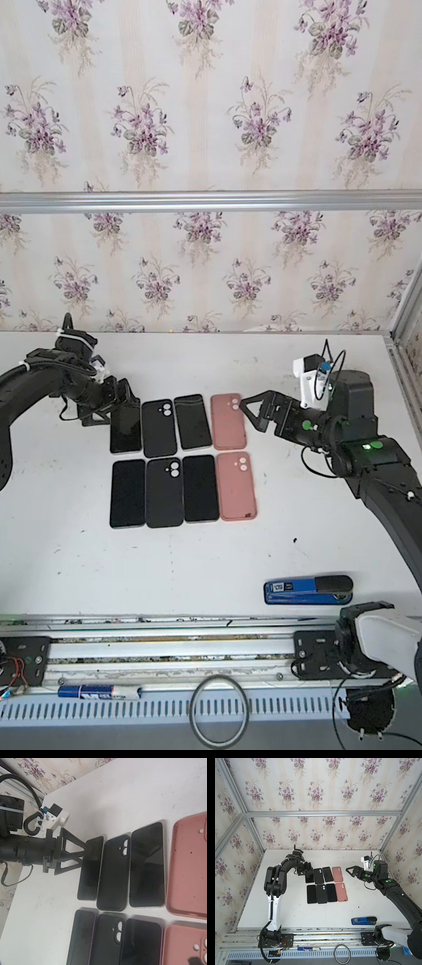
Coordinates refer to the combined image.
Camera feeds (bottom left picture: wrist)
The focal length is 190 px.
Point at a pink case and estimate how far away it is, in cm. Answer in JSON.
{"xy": [197, 867], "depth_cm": 29.0}
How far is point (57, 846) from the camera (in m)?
0.388
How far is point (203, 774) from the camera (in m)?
0.331
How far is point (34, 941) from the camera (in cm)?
55.6
